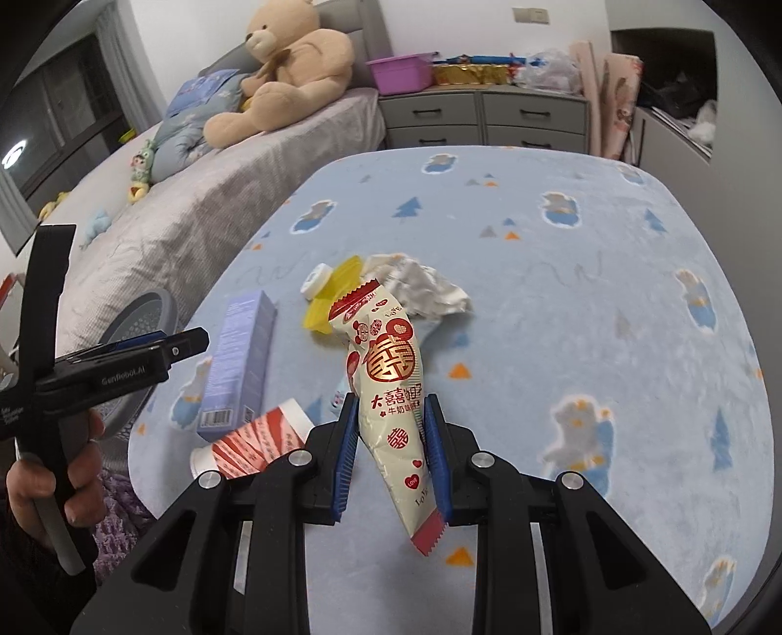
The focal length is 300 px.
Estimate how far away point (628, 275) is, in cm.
23.1
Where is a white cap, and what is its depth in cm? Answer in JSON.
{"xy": [316, 281], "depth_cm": 28.0}
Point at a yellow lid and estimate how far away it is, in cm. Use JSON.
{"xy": [346, 279], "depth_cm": 28.2}
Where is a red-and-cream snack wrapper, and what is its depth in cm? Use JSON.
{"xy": [384, 358], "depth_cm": 11.4}
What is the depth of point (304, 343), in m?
0.27
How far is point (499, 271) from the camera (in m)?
0.27
